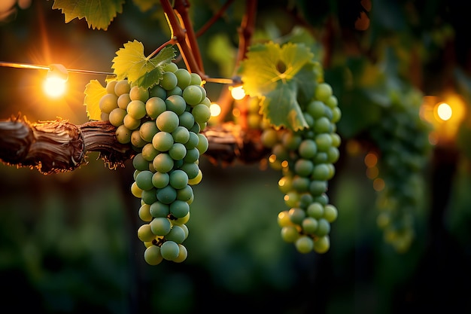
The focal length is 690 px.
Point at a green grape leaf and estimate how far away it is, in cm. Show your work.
Position in the image: (280, 80)
Edges: (268, 43), (294, 129)
Apparent size = √((294 - 268)² + (129 - 43)²) = 90 px
Physical size ≈ 9.2 cm
Depth = focal length · physical size / apparent size = 690 · 9.2 / 90 = 70.5 cm
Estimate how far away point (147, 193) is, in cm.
57.0
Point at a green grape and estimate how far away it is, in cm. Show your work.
Position in the image: (161, 152)
Edges: (164, 66), (167, 259)
Apparent size = √((167 - 164)² + (259 - 66)²) = 193 px
Physical size ≈ 16.1 cm
Depth = focal length · physical size / apparent size = 690 · 16.1 / 193 = 57.6 cm
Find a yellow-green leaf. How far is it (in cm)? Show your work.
Position in the image: (93, 99)
Edges: (92, 119), (95, 80)
Apparent size = √((95 - 92)² + (119 - 80)²) = 39 px
Physical size ≈ 3.6 cm
Depth = focal length · physical size / apparent size = 690 · 3.6 / 39 = 63.7 cm
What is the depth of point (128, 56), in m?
0.585
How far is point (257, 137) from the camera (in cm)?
80.2
